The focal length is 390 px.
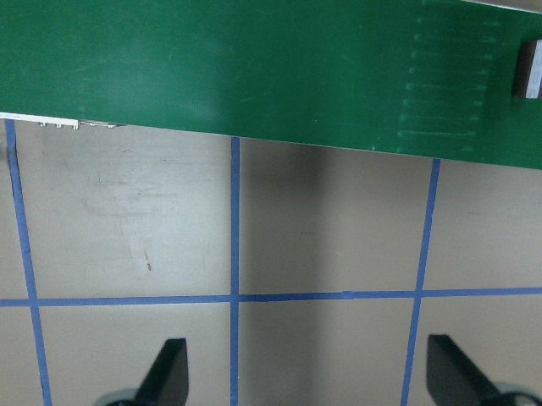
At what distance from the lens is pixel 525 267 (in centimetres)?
52.4

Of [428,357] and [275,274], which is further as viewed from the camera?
[275,274]

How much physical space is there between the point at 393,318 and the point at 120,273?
14.00 inches

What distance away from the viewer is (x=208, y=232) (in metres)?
0.471

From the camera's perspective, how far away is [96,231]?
0.458 meters

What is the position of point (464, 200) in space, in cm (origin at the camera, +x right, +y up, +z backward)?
(23.8, 0.2, -49.1)

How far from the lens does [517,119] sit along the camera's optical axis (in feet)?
1.308

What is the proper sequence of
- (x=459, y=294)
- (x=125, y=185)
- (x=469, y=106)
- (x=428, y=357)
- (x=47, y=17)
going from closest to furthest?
(x=428, y=357) < (x=47, y=17) < (x=469, y=106) < (x=125, y=185) < (x=459, y=294)

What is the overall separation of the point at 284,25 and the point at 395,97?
0.127 meters

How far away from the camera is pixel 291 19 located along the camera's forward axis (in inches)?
13.99

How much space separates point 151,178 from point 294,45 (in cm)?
21.7

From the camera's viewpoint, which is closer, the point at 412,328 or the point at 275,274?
the point at 275,274

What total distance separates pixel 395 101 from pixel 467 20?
0.101 metres

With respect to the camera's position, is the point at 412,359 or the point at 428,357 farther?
the point at 412,359

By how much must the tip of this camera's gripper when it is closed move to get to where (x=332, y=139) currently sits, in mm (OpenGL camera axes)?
(44, 120, -222)

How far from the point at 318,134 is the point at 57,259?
0.338m

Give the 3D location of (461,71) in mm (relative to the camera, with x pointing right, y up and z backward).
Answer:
(183, 128, -382)

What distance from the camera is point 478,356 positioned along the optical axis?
553 mm

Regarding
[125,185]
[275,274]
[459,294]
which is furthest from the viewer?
[459,294]

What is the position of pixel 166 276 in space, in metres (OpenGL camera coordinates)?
(-0.133, -0.091, -0.480)

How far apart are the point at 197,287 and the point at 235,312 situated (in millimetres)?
60

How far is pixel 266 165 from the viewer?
1.500 feet

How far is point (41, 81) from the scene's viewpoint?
0.342 meters

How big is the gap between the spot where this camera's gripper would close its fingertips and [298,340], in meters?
0.380

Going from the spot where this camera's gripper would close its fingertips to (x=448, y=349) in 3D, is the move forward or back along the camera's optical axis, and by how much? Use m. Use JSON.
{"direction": "back", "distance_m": 0.030}

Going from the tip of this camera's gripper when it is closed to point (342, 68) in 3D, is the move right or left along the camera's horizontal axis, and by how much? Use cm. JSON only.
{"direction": "right", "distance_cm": 5.2}

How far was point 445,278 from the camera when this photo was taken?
0.516 metres
